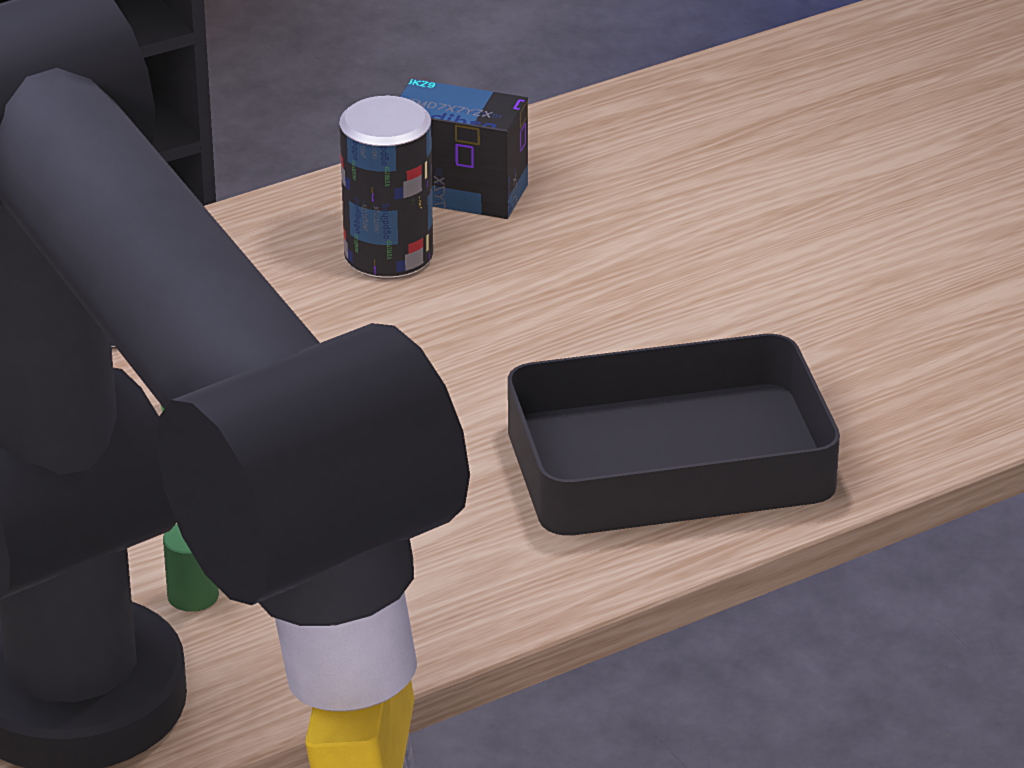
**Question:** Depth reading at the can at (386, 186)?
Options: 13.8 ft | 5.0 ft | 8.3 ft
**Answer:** 8.3 ft

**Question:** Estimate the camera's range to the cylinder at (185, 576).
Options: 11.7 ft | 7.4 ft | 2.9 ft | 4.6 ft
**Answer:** 7.4 ft

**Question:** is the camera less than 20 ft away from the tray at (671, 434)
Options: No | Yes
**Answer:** Yes

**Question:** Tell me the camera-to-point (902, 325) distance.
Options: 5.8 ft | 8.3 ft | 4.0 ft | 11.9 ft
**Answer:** 8.3 ft

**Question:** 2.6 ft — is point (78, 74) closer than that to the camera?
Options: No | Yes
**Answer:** No

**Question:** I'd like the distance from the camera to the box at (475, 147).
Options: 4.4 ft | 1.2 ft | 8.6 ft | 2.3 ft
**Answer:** 8.6 ft

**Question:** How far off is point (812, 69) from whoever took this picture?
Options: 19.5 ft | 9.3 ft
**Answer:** 9.3 ft

